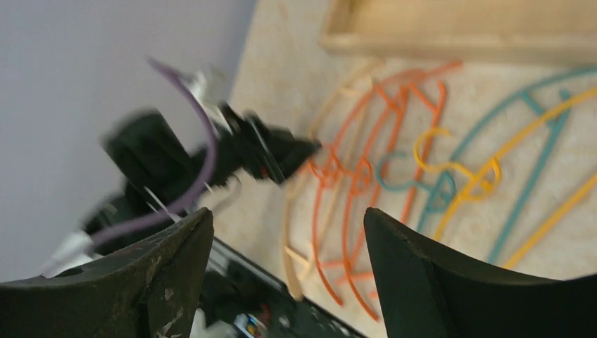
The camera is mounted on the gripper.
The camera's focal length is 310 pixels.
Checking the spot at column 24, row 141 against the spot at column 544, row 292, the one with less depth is the spot at column 544, row 292.
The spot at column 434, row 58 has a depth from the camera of 44.1 cm.
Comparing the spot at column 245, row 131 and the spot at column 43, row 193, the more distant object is the spot at column 43, row 193.
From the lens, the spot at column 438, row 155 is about 43.6 cm away.
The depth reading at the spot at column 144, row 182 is 33.1 cm.
